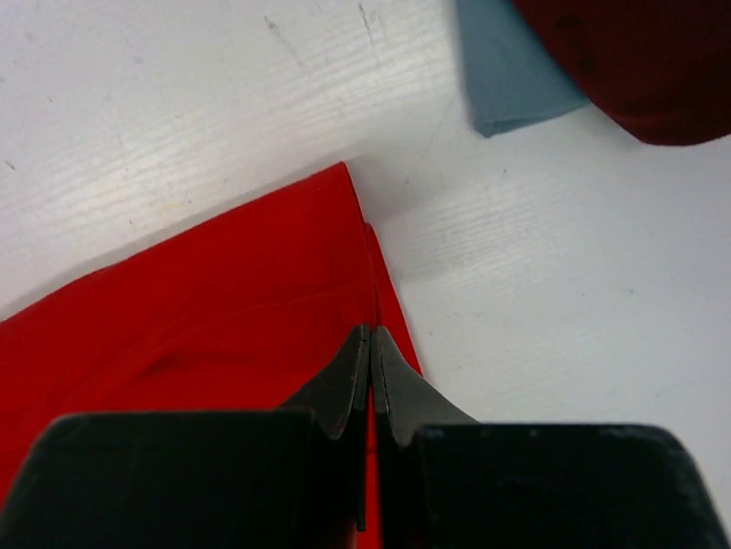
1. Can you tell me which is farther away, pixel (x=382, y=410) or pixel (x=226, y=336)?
Pixel (x=226, y=336).
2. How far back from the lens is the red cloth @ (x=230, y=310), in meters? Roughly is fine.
~0.25 m.
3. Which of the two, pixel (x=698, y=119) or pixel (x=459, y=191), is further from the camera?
Pixel (x=459, y=191).
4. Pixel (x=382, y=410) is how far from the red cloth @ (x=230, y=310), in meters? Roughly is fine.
~0.18 m.
